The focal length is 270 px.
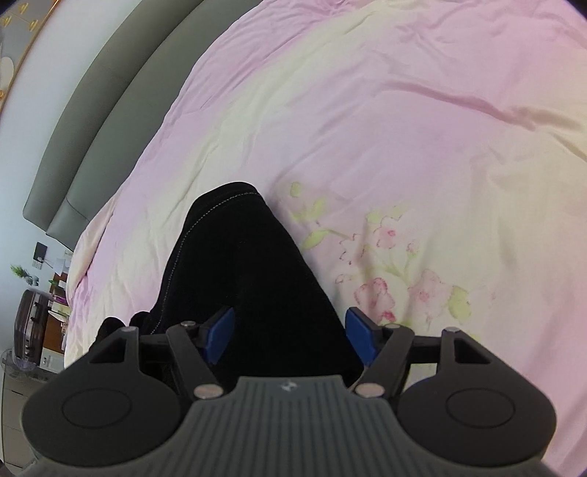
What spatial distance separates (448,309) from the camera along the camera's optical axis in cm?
15.0

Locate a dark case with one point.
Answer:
(31, 323)

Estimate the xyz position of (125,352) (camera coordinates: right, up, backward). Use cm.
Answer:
(-5.0, -3.2, -6.7)

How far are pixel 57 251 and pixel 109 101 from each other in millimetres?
1102

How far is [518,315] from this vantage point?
119 mm

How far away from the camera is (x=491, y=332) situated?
0.415 ft

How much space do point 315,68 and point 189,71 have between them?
693 mm

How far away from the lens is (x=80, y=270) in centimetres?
80.9

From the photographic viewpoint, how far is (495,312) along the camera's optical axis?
130mm

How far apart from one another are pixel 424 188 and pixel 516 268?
9.5 cm

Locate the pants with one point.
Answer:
(250,264)

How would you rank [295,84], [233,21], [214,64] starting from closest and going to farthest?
[295,84] → [214,64] → [233,21]

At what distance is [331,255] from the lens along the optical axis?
0.717 feet

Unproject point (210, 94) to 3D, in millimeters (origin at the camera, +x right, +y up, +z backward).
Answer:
(-191, 354, -545)

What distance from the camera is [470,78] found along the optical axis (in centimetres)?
19.7

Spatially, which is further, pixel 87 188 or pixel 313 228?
pixel 87 188

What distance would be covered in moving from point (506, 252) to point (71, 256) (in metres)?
1.920

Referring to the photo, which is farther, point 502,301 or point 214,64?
point 214,64

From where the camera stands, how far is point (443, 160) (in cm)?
19.1
